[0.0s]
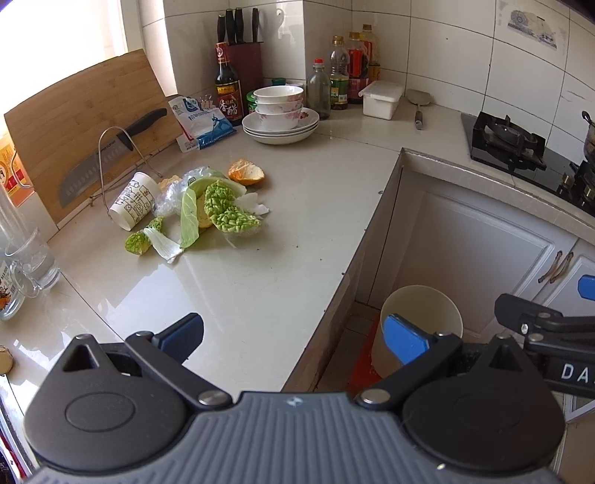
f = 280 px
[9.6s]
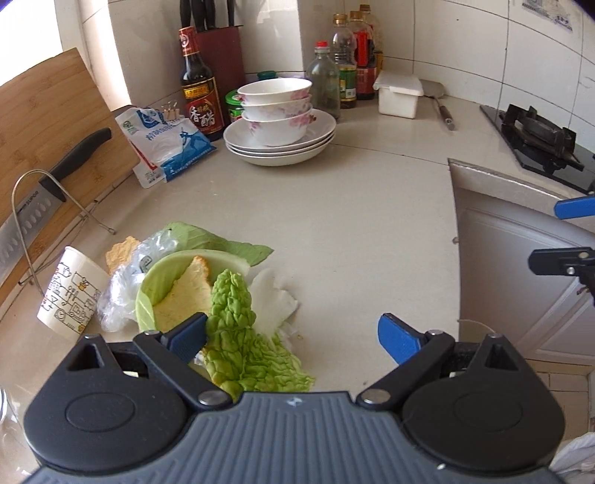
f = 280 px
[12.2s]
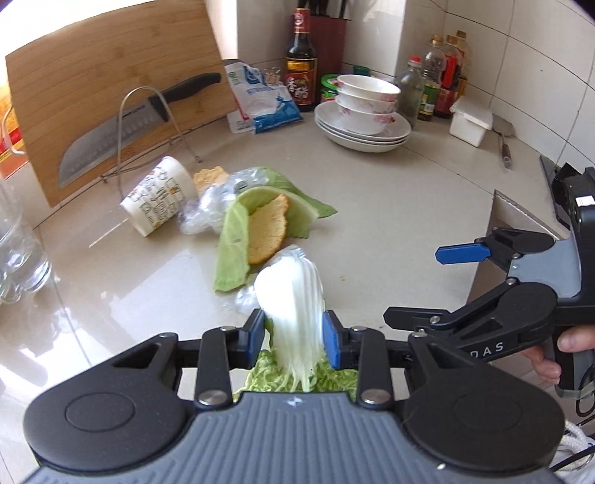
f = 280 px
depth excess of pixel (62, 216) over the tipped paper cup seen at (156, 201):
47mm
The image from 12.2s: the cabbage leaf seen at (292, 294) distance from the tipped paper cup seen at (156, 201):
220mm
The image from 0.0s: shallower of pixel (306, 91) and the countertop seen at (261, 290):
The countertop seen at (261, 290)
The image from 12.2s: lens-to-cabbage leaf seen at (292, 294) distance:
151mm
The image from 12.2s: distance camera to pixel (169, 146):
457mm
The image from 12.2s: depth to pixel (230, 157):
431mm
